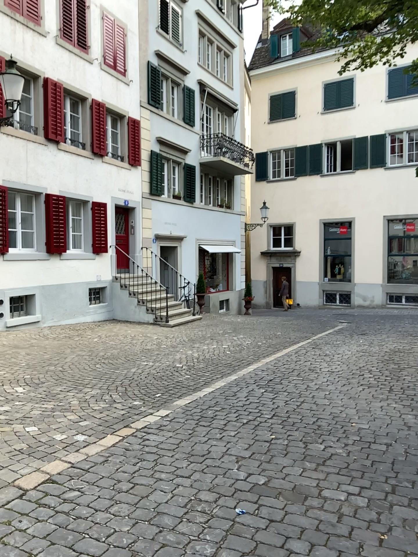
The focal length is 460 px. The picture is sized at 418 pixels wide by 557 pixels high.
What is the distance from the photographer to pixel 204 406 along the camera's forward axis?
4656 mm

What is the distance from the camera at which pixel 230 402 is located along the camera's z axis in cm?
480

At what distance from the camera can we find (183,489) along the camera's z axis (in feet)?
9.59

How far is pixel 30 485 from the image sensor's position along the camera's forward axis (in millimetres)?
2951

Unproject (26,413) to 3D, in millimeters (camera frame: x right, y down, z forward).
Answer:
(-1695, 1260, 4277)

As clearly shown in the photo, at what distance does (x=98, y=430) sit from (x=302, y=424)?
5.88 ft

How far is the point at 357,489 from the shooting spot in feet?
9.61

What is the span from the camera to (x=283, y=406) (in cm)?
466

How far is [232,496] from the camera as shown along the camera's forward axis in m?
2.84

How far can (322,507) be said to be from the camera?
107 inches

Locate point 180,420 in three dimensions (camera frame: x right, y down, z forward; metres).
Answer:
(-0.27, 1.32, 4.26)

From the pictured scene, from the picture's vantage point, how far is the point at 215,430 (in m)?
3.98

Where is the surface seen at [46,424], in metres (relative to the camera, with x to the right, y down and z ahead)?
(-1.43, 1.28, 4.03)

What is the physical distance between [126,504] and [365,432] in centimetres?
218
